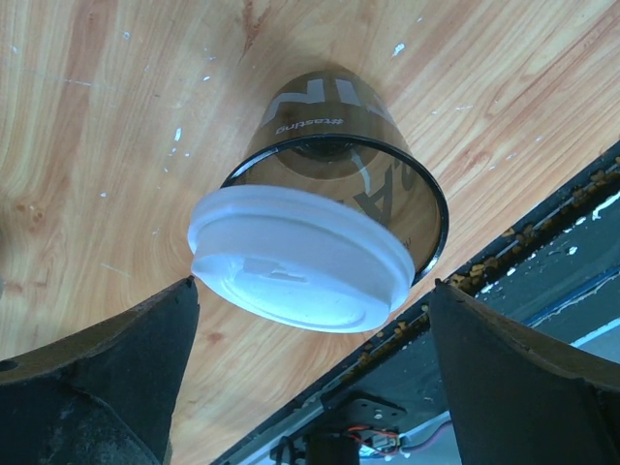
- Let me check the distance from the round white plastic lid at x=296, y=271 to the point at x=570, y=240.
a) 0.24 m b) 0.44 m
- a
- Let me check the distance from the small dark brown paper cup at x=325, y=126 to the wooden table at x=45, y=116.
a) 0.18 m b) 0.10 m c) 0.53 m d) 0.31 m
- a
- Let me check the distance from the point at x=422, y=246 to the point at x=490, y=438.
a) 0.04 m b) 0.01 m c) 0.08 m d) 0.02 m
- c
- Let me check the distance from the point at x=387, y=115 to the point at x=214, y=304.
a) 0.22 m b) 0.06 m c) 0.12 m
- a
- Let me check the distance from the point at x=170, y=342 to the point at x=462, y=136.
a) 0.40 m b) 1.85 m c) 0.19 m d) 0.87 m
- c
